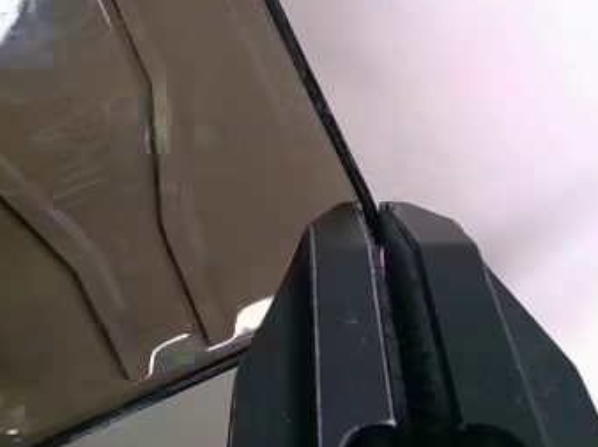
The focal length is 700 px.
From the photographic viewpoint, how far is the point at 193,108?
109 mm

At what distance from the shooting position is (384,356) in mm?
66

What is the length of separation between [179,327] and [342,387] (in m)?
0.050

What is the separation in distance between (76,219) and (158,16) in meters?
0.035

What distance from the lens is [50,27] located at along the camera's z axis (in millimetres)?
110

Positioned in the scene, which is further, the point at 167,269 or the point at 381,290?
the point at 167,269

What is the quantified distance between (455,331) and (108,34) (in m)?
0.074

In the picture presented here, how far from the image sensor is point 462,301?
0.071 m

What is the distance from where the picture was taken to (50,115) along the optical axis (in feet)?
0.355

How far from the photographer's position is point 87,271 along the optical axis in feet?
0.353

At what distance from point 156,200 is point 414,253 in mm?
47

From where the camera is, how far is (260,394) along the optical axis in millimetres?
65

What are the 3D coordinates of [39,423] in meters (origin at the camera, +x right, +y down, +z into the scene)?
(-0.039, 0.030, 0.106)

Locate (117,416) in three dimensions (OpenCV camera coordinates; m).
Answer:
(-0.027, 0.029, 0.106)

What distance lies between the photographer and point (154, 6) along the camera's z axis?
110mm

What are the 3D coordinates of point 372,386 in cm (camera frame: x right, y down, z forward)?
(0.7, 1.4, 6.3)

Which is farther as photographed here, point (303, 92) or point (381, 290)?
point (303, 92)

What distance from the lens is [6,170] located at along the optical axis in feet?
0.354

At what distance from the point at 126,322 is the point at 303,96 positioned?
44mm

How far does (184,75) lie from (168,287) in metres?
0.033
